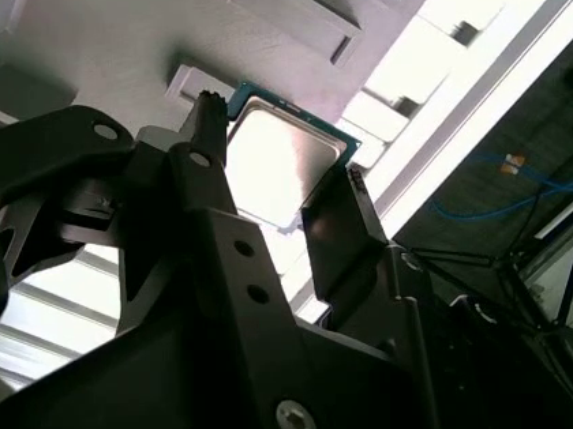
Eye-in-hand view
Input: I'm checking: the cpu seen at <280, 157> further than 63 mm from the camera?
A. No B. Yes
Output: B
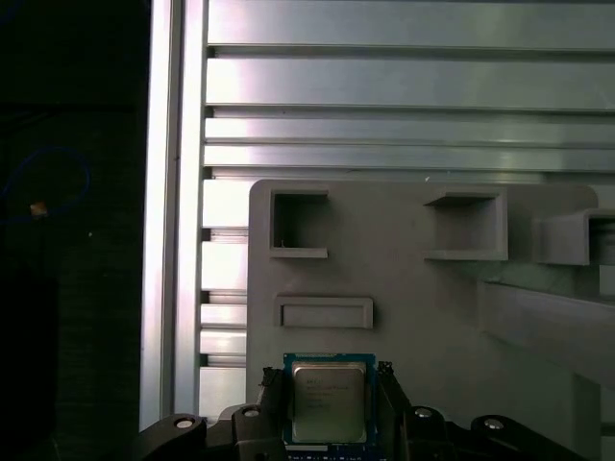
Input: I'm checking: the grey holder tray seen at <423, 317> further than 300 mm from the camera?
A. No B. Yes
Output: A
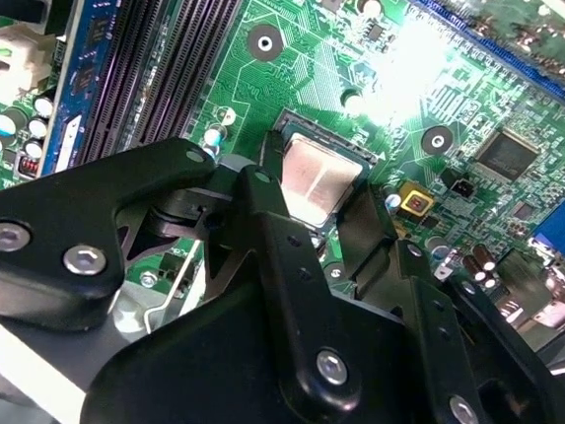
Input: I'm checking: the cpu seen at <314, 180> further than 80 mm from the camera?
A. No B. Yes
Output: B
